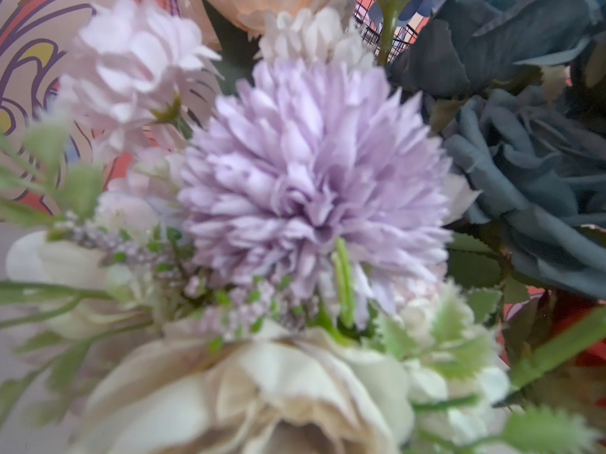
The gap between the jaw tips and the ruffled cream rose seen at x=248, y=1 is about 14.2 cm.
